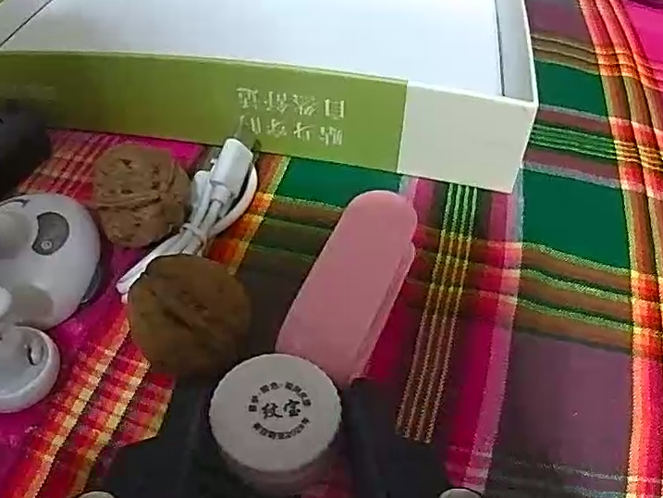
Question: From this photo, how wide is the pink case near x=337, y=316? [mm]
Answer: 20 mm.

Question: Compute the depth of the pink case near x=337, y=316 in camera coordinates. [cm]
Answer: 12.2 cm.

